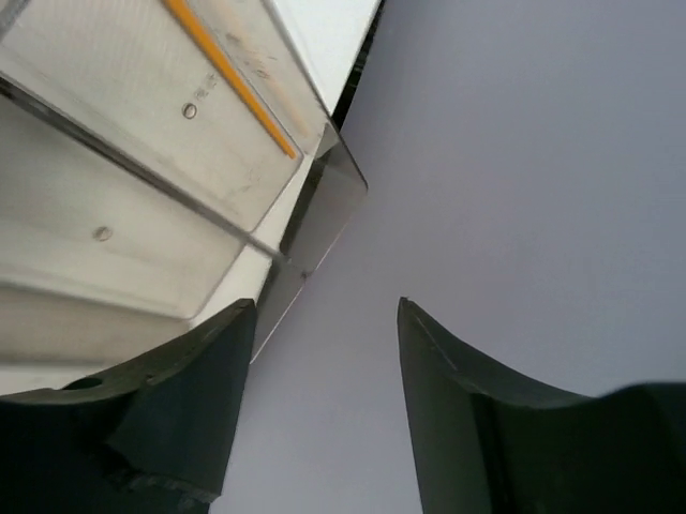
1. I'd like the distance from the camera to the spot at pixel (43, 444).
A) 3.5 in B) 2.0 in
B
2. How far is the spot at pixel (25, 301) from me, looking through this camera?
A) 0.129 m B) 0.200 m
B
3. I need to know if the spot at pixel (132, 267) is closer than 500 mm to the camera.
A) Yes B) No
A
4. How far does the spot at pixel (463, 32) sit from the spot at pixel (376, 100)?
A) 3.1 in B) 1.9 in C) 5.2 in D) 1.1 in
A
